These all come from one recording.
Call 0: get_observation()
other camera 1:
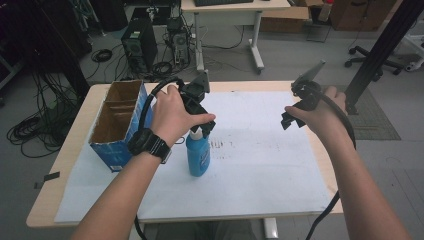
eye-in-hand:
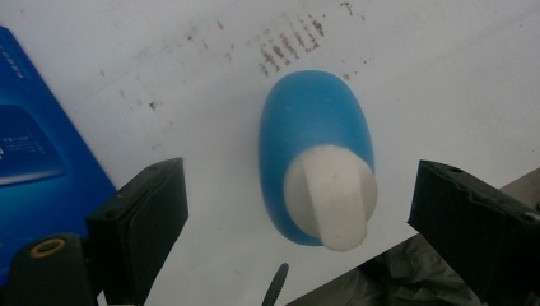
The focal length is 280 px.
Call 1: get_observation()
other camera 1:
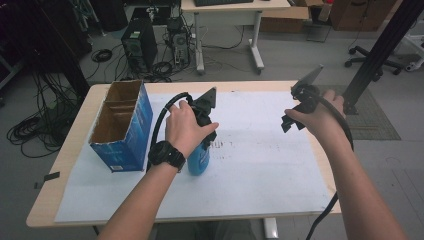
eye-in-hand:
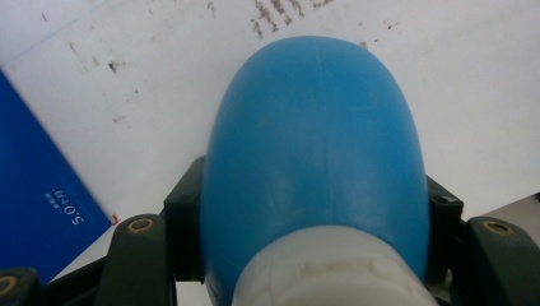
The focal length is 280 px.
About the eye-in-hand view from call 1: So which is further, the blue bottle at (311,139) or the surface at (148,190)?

Of the blue bottle at (311,139) and the surface at (148,190), the camera is farther from the surface at (148,190).

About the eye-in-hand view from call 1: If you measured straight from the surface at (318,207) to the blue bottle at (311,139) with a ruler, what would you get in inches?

Between the surface at (318,207) and the blue bottle at (311,139), the distance is 0.7 inches.

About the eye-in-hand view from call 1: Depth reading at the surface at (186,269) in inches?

The range from the camera to the surface at (186,269) is 3.1 inches.

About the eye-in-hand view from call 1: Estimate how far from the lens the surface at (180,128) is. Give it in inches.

The distance between the camera and the surface at (180,128) comes out to 9.0 inches.

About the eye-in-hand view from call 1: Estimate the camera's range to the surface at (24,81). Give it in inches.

The distance from the camera to the surface at (24,81) is 8.5 inches.

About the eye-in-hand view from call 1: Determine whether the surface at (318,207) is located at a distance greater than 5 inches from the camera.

no

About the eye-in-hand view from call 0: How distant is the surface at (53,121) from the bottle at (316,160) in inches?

The bottle at (316,160) and the surface at (53,121) sit about 10.6 inches from each other.

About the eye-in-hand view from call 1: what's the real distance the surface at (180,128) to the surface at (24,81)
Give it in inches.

A string stretched from the surface at (180,128) to the surface at (24,81) would measure 5.0 inches.

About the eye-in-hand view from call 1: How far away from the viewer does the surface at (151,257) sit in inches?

The estimated depth of the surface at (151,257) from the camera is 2.3 inches.

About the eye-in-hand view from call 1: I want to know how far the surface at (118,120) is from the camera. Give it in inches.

The surface at (118,120) appears at a camera distance of 8.9 inches.

